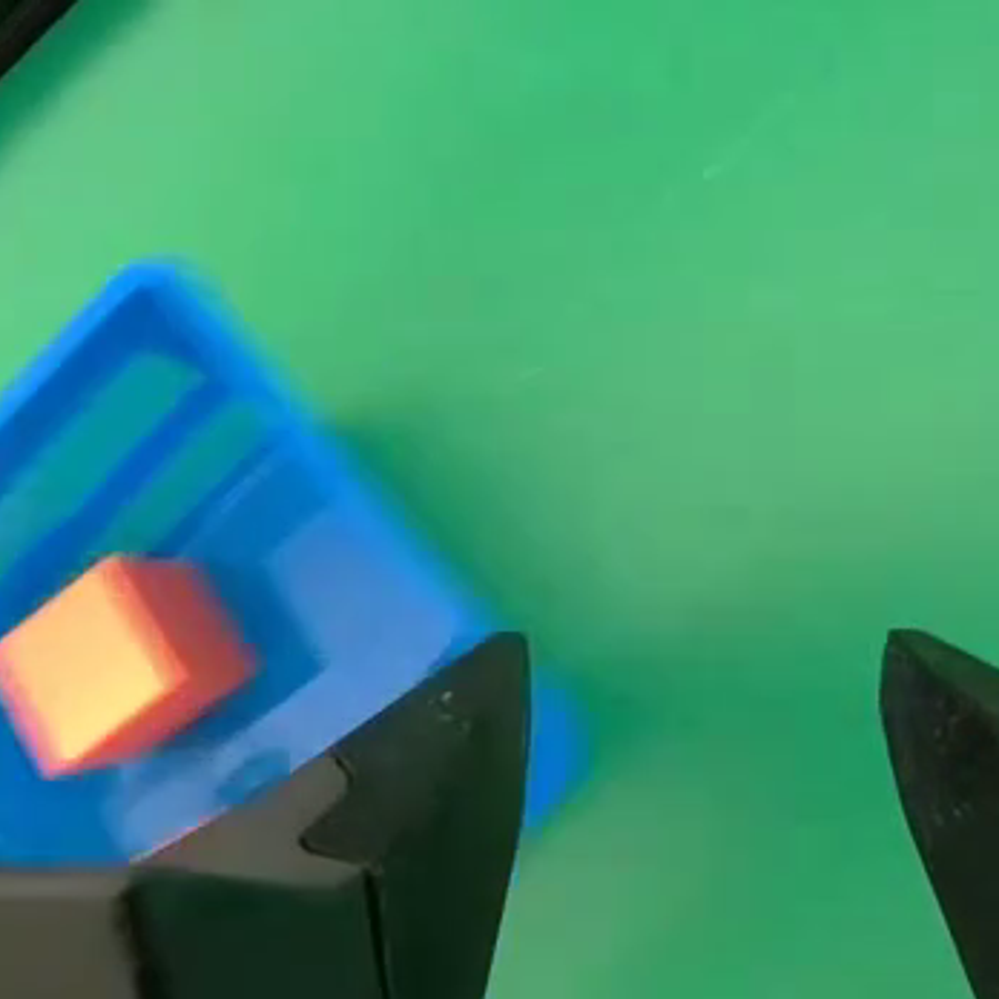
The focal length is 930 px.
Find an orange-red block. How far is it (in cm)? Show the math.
Position in the image: (119, 658)
Edge pixels: (63, 588), (167, 739)
Size in pixels = sqrt((167 - 63)^2 + (739 - 588)^2) = 183 px
True size ≈ 3.7 cm
Depth = focal length * true size / size in pixels = 930 * 3.7 / 183 = 18.8 cm
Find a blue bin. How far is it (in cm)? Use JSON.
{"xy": [331, 589], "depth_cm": 20.2}
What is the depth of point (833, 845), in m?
0.178
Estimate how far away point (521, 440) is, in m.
0.200
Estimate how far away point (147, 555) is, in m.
0.207
